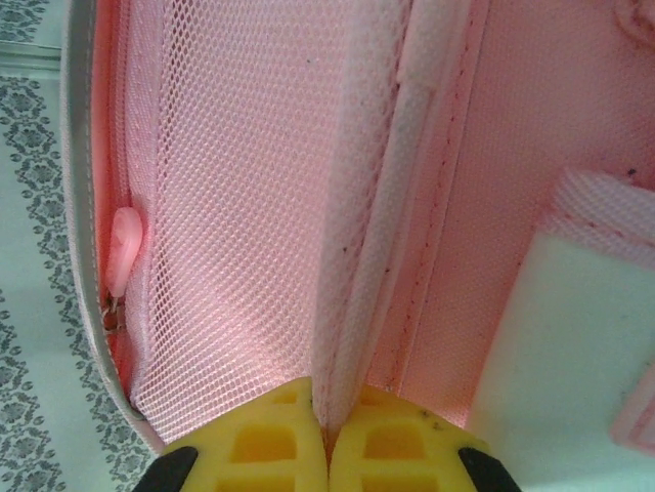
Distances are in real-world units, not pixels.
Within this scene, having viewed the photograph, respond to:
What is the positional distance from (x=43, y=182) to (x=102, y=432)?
44.2 centimetres

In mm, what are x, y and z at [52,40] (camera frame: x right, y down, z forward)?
(-436, -332, 631)

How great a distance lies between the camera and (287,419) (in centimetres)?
7.1

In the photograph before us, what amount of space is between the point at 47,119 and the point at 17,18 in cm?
15.9

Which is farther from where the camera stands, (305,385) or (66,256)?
(66,256)

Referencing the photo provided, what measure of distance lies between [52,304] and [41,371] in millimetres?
108

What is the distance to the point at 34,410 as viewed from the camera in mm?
637

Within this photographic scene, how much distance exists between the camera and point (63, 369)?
670 millimetres

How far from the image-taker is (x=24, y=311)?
25.15 inches

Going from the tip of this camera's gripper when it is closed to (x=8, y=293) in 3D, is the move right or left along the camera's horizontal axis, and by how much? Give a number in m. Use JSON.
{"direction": "left", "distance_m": 0.502}

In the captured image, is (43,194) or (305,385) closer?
(305,385)

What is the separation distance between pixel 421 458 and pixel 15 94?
0.838 m

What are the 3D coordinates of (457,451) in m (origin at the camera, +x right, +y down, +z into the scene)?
(0.020, 0.031, 0.062)

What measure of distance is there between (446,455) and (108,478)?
846 mm

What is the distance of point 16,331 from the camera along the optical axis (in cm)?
62.9

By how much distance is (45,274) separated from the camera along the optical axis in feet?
2.174

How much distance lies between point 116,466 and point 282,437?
822mm

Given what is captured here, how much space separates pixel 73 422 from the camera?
0.673 meters

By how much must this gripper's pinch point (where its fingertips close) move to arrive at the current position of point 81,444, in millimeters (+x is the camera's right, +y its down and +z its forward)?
(-421, 295, 586)

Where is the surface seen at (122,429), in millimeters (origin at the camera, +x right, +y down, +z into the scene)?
(-374, 326, 725)

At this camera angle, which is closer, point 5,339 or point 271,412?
point 271,412

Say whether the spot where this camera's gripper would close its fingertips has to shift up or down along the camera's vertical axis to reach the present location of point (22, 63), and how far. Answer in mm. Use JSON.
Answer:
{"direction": "up", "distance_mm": 338}

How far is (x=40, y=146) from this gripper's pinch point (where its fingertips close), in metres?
0.782

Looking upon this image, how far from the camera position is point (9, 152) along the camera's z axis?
64.0 centimetres

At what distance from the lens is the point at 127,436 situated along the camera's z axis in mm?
730
